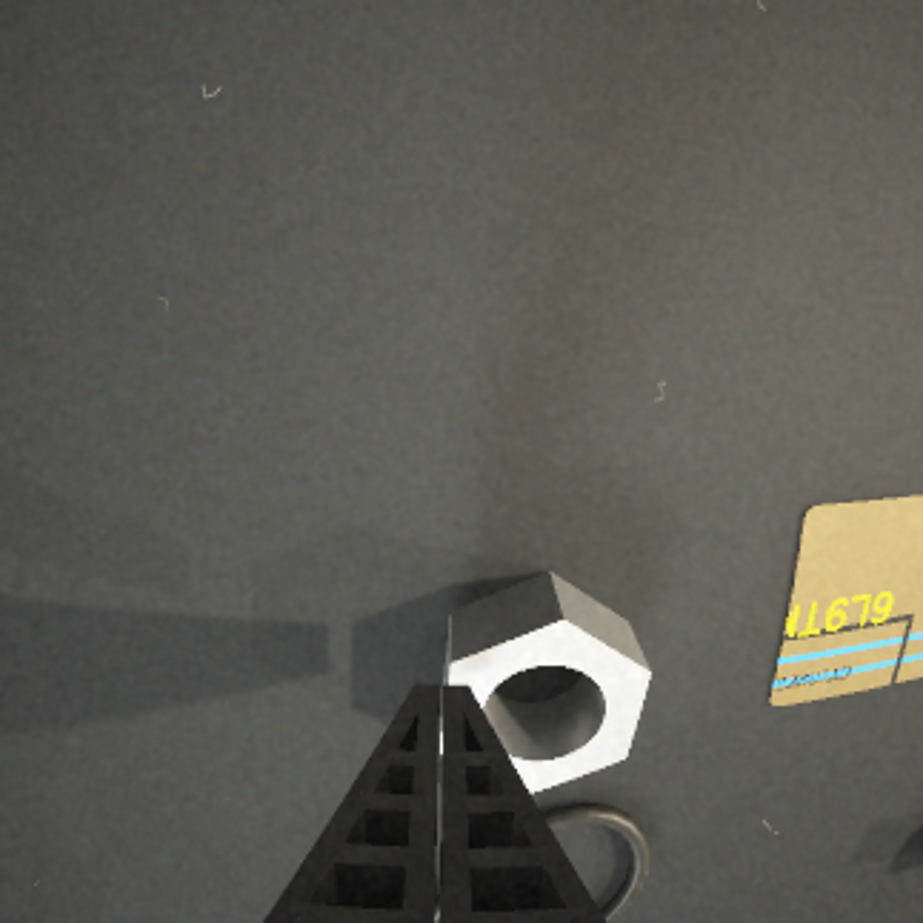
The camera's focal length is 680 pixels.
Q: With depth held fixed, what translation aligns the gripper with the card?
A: right by 0.114 m, up by 0.005 m
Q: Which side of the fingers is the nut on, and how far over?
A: right by 0.020 m
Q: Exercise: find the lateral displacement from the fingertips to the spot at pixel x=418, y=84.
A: left by 0.004 m
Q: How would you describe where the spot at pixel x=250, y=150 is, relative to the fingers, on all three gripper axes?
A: left by 0.037 m, up by 0.099 m, forward by 0.027 m
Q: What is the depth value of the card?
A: ~0.137 m
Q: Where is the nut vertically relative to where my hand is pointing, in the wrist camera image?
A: up by 0.011 m
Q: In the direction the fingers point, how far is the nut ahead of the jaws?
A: ~0.008 m
